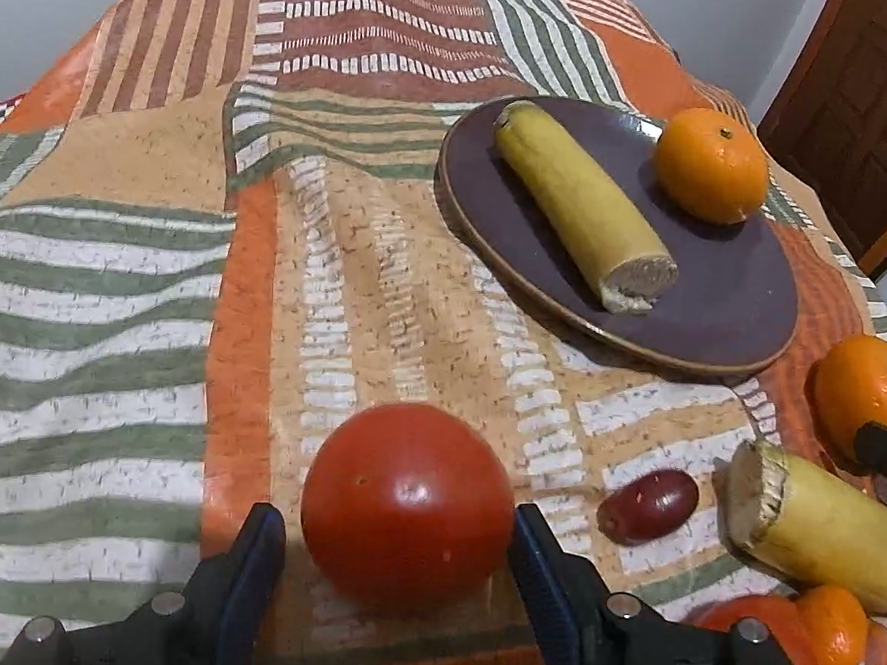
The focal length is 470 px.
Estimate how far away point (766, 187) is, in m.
0.170
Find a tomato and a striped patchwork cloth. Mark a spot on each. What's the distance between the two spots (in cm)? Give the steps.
Tomato: pixel (405, 492), depth ~ 9.1 cm
Striped patchwork cloth: pixel (199, 253), depth ~ 17.0 cm
Difference in the image plane ~ 11.1 cm
Depth difference = 17.0 - 9.1 = 7.9 cm
Distance = sqrt(difference in the image plane**2 + depth difference**2) = sqrt(11.1**2 + 7.9**2) = 13.6 cm
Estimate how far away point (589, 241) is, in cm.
15.4
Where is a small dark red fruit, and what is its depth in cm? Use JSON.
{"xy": [654, 506], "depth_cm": 11.2}
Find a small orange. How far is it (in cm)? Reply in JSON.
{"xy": [708, 160], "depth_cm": 16.8}
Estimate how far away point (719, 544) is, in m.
0.117
